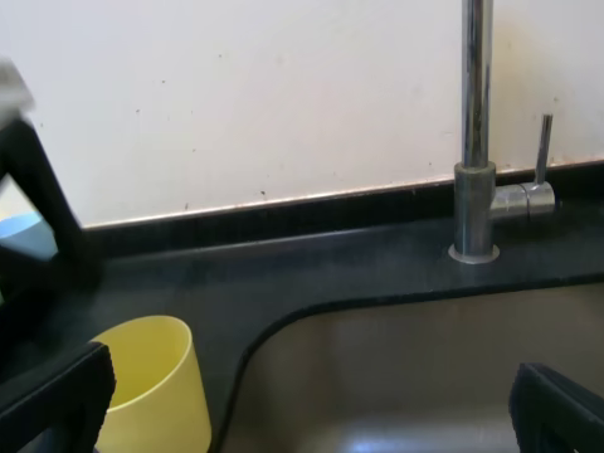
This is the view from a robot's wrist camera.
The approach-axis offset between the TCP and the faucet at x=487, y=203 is 11in.
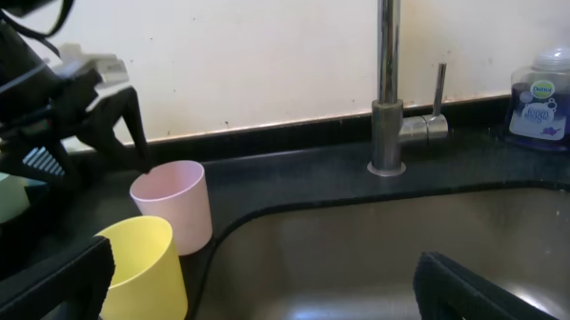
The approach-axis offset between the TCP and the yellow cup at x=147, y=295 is 3in.
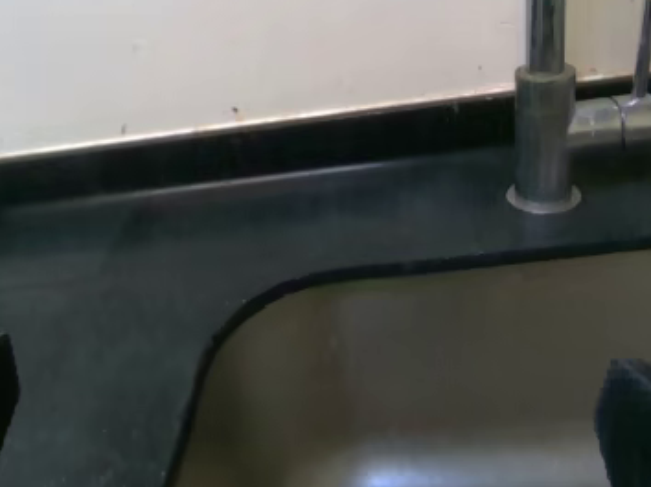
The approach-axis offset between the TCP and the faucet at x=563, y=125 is 11in.
